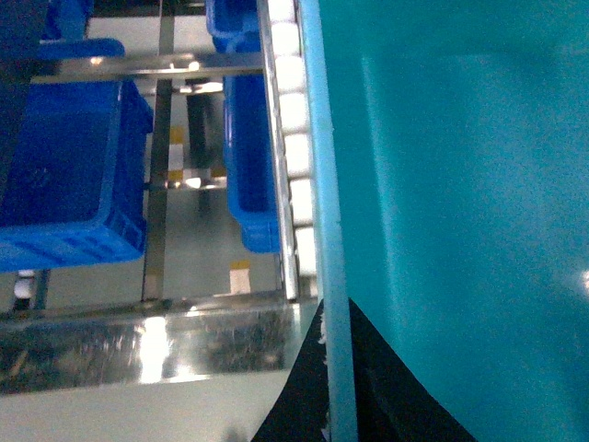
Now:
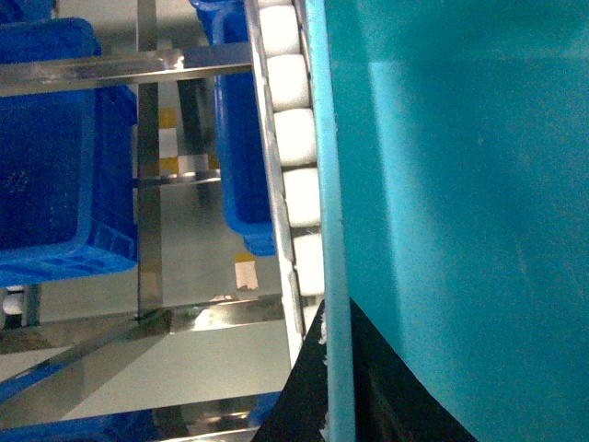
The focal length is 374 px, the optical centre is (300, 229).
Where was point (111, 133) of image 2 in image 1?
[131, 136]
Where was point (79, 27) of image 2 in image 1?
[111, 45]
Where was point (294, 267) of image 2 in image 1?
[288, 198]
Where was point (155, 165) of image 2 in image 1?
[165, 171]
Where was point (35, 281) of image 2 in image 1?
[47, 265]
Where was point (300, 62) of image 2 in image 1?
[298, 59]
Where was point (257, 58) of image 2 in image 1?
[267, 59]
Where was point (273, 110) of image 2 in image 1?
[277, 92]
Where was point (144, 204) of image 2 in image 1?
[153, 203]
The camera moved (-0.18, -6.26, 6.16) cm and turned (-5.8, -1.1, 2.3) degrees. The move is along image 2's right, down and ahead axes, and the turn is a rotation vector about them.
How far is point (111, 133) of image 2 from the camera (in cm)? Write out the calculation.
In image 1: (131, 136)
Lens distortion: small
With the camera's turn undone = (131, 136) rotated by (5.8, 1.1, -2.3) degrees = (130, 103)
Parallax in y = 103 - 133 = -30 px
Pixels from centre = 103 - 229 = -126 px
Depth = (focal length × move down - pixels from centre × move ahead) / parallax = (374 × (-6.26) - (-126) × 6.16) / (-30) = (-2341.24 - (-776.16)) / (-30) = -1565.08 / (-30) = 52.2 cm
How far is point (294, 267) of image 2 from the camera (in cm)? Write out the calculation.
In image 1: (288, 198)
Lens distortion: small
With the camera's turn undone = (288, 198) rotated by (5.8, 1.1, -2.3) degrees = (293, 160)
Parallax in y = 160 - 267 = -107 px
Pixels from centre = 160 - 229 = -69 px
Depth = (focal length × move down - pixels from centre × move ahead) / parallax = (374 × (-6.26) - (-69) × 6.16) / (-107) = (-2341.24 - (-425.04)) / (-107) = -1916.2 / (-107) = 17.9 cm
